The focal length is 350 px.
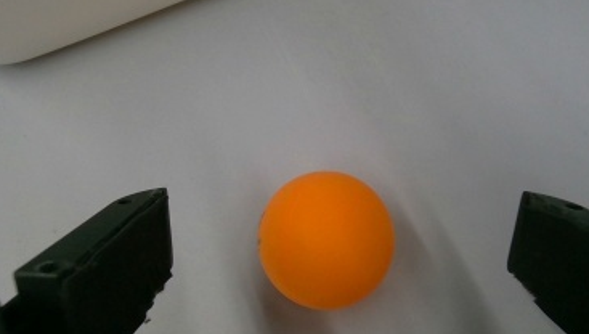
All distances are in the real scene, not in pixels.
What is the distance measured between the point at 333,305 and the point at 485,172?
7.9cm

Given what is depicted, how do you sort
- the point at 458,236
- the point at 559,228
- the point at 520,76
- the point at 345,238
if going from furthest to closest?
the point at 520,76, the point at 458,236, the point at 345,238, the point at 559,228

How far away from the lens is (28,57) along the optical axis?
0.166 meters

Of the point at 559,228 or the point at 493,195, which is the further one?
the point at 493,195

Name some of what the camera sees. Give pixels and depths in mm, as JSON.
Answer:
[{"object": "small orange ball", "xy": [326, 240], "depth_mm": 90}]

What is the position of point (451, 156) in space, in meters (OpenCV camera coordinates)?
(0.060, -0.004, 0.132)

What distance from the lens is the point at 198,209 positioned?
0.134 meters

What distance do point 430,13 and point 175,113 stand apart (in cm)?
12.5

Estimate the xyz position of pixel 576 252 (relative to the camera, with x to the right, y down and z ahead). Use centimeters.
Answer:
(5.6, 1.7, 6.7)

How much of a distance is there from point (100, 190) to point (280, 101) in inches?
3.20

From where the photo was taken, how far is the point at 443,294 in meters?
0.114

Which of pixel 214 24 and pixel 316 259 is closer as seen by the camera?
pixel 316 259

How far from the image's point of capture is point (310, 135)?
0.142 meters

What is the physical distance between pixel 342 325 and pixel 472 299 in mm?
44

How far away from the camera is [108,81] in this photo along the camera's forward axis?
16.4 centimetres

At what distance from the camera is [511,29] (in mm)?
153

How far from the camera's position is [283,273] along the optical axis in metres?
0.093

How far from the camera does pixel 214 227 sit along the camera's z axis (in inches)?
5.14
